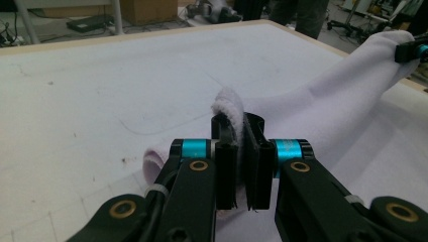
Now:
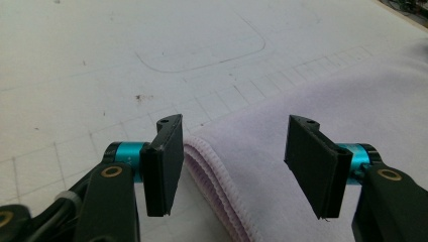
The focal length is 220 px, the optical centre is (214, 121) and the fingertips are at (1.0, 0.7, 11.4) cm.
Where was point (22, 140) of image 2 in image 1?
[20, 214]
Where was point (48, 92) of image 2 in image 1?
[44, 165]
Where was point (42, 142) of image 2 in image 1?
[39, 213]
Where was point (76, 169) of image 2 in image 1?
[69, 235]
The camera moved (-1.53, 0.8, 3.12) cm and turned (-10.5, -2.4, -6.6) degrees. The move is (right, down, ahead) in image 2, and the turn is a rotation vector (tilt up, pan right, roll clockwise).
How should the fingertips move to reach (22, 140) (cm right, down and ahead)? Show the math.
Same point in image 1: (20, 214)
Lens distortion: small
Corrected for the turn = (20, 214) rotated by (10.5, 2.4, 6.6) degrees = (38, 147)
Shift in x = 38 - 22 = 16 px
Pixels from centre = 38 - 214 = -176 px
Depth = (focal length * move right - pixels from centre * move ahead) / shift = (220 * (-1.53) - (-176) * 3.12) / 16 = (-336.6 - (-549.12)) / 16 = 212.52 / 16 = 13.3 cm
Right of the camera = (x - centre x) * depth / focal length = (22 - 214) * 13.3 / 220 = -11.6 cm
Down from the camera = (y - centre y) * depth / focal length = (140 - 121) * 13.3 / 220 = 1.1 cm
From the fingertips = (right, down, depth) - fingertips = (-11.6, 1.1, 13.3) - (1.0, 0.7, 11.4) = (-12.6, 0.4, 1.9) cm
Between the fingers? no
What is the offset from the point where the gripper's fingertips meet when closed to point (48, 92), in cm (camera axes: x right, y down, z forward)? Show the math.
Same point in image 1: (44, 165)
Lens distortion: small, but the parallax is too slight for a reliable depth
Depth ~ 15.4 cm
Right of the camera = (x - centre x) * depth / focal length = (48 - 214) * 15.4 / 220 = -11.6 cm
Down from the camera = (y - centre y) * depth / focal length = (92 - 121) * 15.4 / 220 = -2.0 cm
From the fingertips = (right, down, depth) - fingertips = (-11.6, -2.0, 15.4) - (1.0, 0.7, 11.4) = (-12.6, -2.7, 4.0) cm
Between the fingers? no
